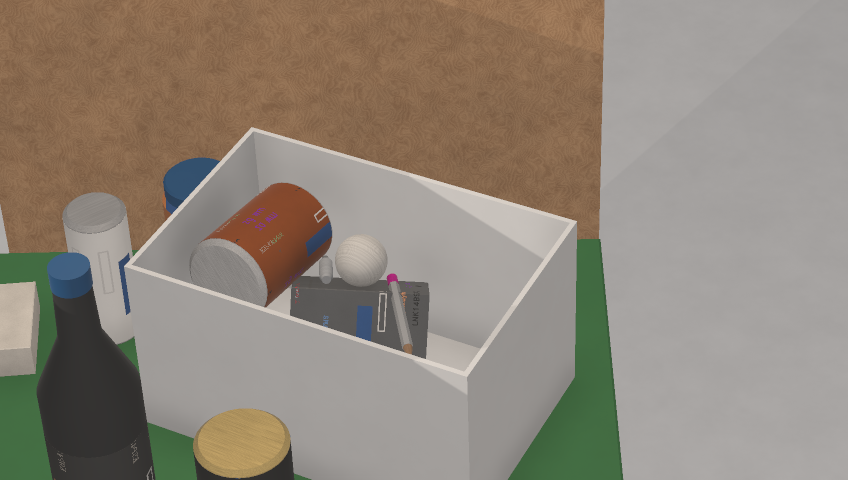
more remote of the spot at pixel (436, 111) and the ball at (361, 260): the spot at pixel (436, 111)
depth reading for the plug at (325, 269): 189 cm
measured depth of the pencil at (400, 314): 184 cm
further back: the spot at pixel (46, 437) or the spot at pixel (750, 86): the spot at pixel (750, 86)
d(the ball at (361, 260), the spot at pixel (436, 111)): 36 cm
